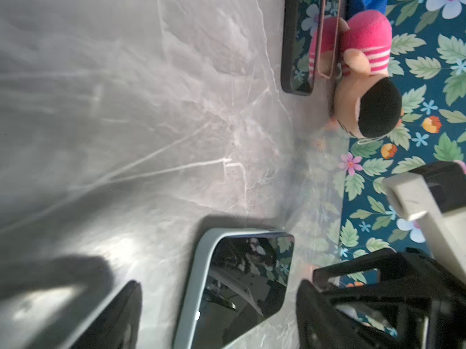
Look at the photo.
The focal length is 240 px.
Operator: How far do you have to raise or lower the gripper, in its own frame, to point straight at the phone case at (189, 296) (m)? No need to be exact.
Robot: 0.04 m down
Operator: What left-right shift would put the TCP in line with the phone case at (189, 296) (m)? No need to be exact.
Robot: 0.02 m to the left
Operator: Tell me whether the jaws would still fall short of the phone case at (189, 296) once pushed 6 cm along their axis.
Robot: no
